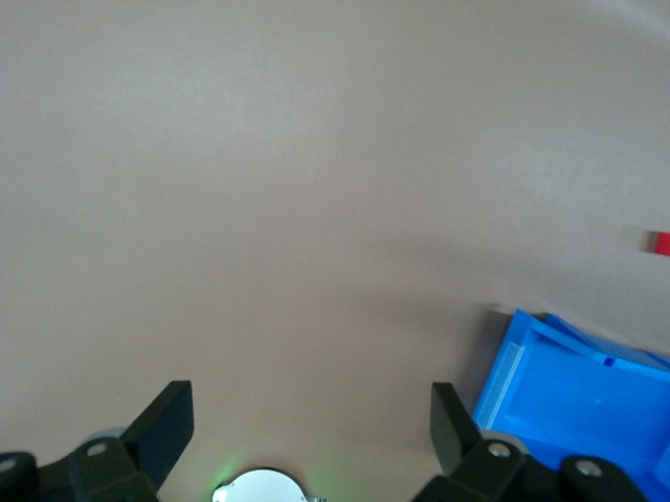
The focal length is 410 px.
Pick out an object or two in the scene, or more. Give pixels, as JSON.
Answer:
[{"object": "red cube", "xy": [660, 244]}]

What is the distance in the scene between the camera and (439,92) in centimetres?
58.6

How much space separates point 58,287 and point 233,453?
0.41 meters

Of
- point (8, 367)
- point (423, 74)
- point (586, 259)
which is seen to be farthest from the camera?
point (8, 367)

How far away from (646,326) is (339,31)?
66.0 cm

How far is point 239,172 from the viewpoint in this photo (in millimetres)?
614

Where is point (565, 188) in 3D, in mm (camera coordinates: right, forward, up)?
(344, 609, 101)

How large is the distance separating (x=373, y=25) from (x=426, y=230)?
1.000 ft

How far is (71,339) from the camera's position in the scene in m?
0.67

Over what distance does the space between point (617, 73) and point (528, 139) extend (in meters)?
0.15

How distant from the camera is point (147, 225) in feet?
2.07

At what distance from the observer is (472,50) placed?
57.3 centimetres

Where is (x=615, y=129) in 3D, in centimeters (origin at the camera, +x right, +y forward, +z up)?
(40.7, 59.1, 18.6)

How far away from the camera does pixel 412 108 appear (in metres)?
0.59

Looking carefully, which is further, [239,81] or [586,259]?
[586,259]

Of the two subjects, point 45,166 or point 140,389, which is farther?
point 140,389

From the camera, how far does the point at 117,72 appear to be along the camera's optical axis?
0.59 metres

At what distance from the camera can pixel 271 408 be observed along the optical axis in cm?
69.0
